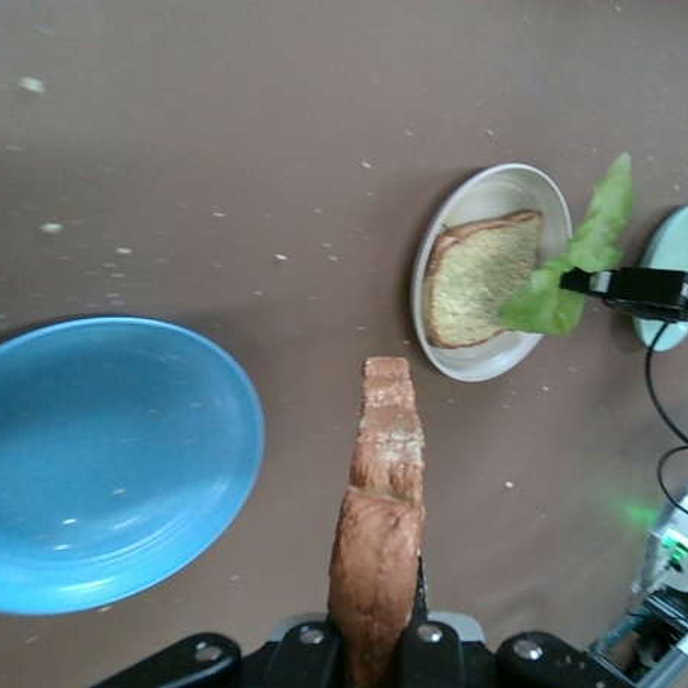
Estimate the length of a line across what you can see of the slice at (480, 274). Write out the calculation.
Actual span: about 11.4 cm
Edges: (472, 345), (487, 220)
Span in the image = sqrt((487 - 472)^2 + (345 - 220)^2) = 126 px
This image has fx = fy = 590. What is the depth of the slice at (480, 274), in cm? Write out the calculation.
Distance from the camera = focal length * actual span / span in the image = 590 * 11.4 / 126 = 53.4 cm
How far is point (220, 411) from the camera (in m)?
0.406
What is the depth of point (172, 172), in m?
0.341
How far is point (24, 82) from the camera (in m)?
0.283
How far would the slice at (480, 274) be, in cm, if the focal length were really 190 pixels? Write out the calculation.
Distance from the camera = focal length * actual span / span in the image = 190 * 11.4 / 126 = 17.2 cm
